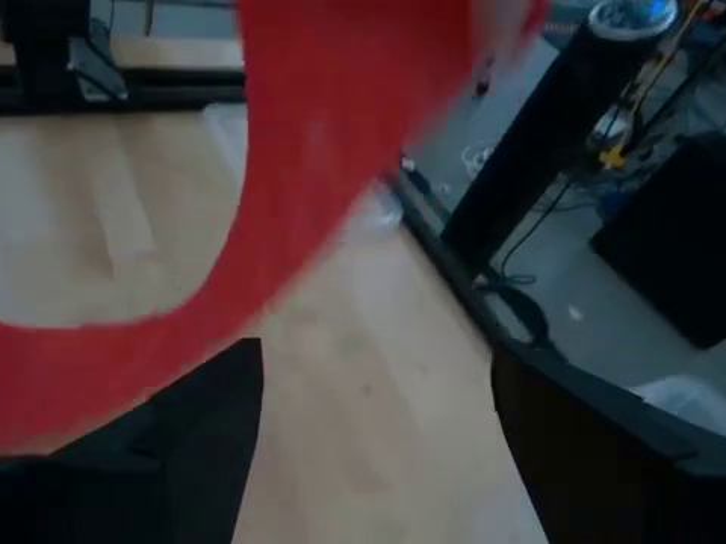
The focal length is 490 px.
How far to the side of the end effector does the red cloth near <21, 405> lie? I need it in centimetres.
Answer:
left 24.2 centimetres
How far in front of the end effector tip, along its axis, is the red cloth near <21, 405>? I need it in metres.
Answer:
0.211 metres
